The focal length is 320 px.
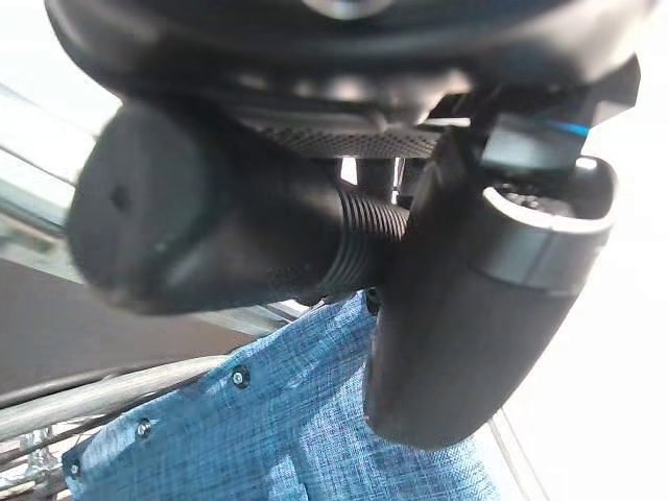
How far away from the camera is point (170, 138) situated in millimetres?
43

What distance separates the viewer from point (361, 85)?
0.048 m

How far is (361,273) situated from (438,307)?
0.023 meters

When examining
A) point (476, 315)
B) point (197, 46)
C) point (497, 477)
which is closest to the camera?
point (197, 46)

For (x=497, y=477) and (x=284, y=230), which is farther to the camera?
(x=497, y=477)

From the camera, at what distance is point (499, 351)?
0.067m

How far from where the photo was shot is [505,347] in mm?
67

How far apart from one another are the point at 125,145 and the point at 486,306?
0.065m

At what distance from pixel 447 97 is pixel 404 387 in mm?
70

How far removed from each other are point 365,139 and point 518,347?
0.063 metres

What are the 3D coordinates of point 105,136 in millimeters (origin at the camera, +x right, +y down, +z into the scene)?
(-35, -18, 46)

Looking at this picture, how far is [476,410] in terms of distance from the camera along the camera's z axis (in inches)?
3.12

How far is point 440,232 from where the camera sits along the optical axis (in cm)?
6.3

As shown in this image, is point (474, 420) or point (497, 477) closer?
point (474, 420)

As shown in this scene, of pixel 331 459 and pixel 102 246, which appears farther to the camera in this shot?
pixel 331 459

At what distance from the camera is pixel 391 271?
0.262ft

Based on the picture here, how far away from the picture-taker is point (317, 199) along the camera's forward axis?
6.6 centimetres

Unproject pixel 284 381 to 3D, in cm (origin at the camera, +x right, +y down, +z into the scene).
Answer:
(-4.0, 7.3, 19.3)

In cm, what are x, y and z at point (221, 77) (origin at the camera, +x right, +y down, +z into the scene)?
(-1.8, -2.6, 4.5)

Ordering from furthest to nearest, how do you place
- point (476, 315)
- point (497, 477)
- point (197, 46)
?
point (497, 477)
point (476, 315)
point (197, 46)

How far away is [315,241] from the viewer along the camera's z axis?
0.065 m

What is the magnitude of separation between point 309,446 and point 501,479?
98 millimetres

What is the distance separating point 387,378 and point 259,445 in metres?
0.144
